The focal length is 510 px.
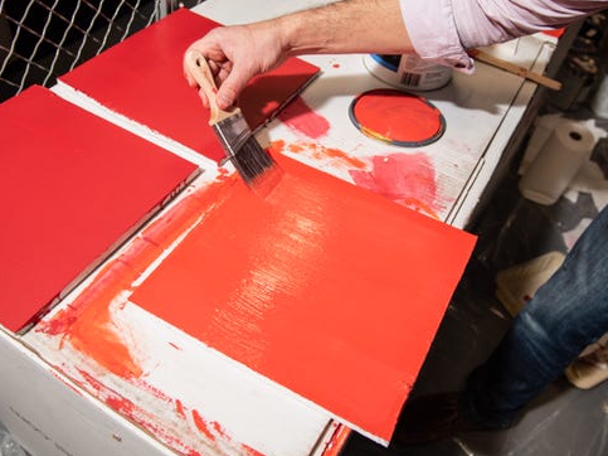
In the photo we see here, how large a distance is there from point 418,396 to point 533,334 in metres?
0.40

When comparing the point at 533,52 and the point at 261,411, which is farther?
the point at 533,52

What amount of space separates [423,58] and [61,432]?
818 millimetres

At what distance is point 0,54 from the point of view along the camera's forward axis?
1266mm

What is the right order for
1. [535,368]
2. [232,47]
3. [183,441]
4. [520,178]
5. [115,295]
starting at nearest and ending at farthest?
[183,441] → [115,295] → [232,47] → [535,368] → [520,178]

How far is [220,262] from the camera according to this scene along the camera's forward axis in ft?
2.08

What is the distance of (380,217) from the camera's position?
71 centimetres

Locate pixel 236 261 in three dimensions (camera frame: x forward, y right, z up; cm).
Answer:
(64, -8, -4)

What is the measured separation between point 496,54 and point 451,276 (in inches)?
25.6

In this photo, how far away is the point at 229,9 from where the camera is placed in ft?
3.59

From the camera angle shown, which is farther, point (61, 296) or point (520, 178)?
point (520, 178)

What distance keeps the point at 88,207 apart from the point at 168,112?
0.22 meters

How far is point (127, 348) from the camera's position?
0.58 m

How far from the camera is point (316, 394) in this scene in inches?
21.4

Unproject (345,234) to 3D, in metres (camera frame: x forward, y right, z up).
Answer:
(0.68, 0.06, -0.01)

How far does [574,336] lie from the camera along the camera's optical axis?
3.14ft

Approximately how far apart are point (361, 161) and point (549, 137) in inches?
49.0

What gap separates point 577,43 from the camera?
6.91 feet

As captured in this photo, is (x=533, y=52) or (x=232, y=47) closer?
(x=232, y=47)

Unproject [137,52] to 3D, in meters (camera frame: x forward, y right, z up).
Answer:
(0.91, -0.30, 0.31)

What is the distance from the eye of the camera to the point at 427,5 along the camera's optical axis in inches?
31.0

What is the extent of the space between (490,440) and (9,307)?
3.69 feet

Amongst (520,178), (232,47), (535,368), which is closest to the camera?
(232,47)
